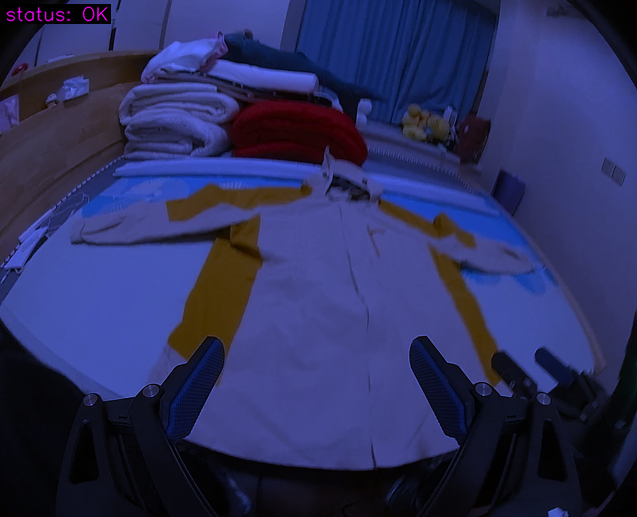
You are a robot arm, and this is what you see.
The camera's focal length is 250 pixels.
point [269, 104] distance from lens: 80 cm
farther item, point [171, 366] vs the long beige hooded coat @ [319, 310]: The long beige hooded coat @ [319, 310]
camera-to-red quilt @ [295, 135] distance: 86 cm
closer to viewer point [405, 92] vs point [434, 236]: Point [434, 236]
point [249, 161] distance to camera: 83 cm
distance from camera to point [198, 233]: 51 cm
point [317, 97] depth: 86 cm
